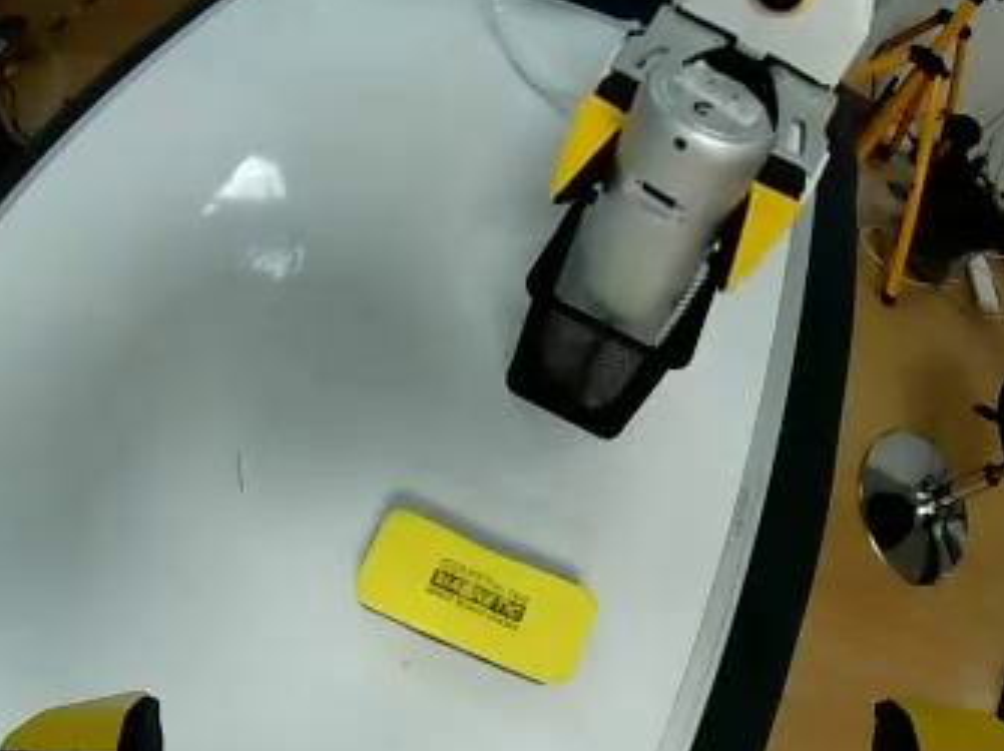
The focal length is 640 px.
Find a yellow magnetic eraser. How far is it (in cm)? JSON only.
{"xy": [485, 602], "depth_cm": 28.3}
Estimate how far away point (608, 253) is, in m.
0.237
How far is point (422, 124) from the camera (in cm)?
42.7
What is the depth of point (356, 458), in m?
0.328
